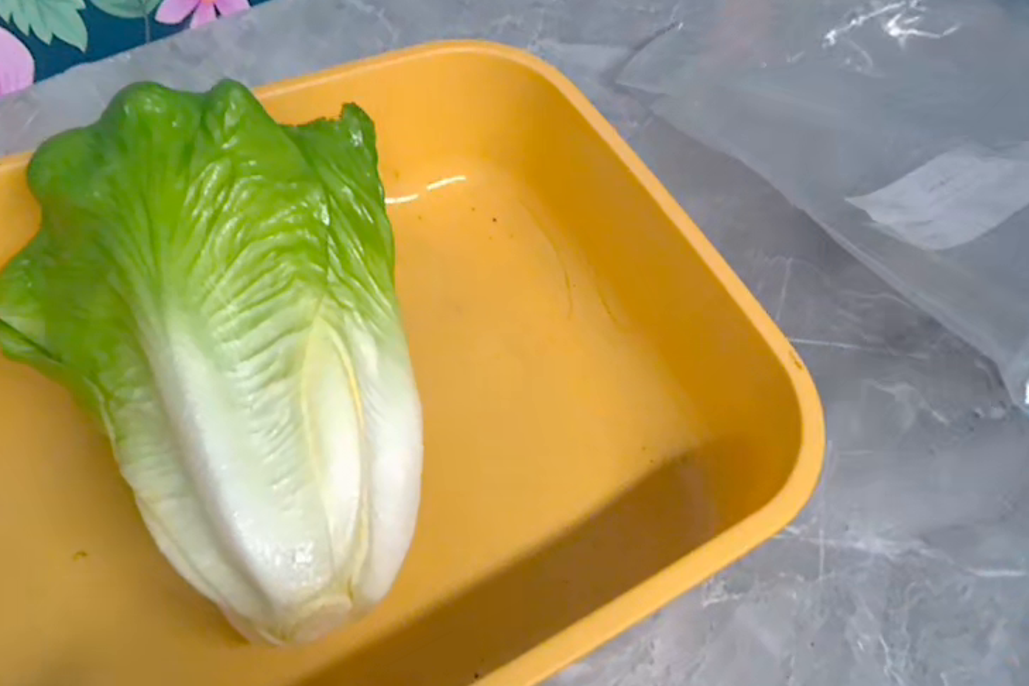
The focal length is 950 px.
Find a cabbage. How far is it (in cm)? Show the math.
Location: (195, 292)
Endpoints: (164, 88), (250, 637)
Size in the image = √((250 - 164)² + (637 - 88)²) = 556 px
Physical size ≈ 17.4 cm
Depth = focal length × physical size / size in the image = 950 × 17.4 / 556 = 29.7 cm
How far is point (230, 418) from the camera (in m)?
0.285
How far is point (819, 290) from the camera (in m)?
0.447
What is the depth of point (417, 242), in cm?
44.0
